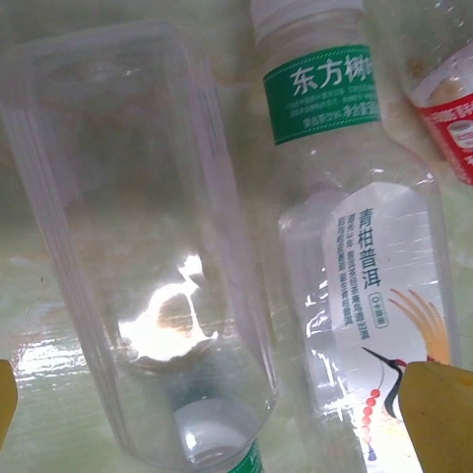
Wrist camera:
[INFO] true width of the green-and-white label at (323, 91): 1.5in
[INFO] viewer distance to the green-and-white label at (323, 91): 5.3in
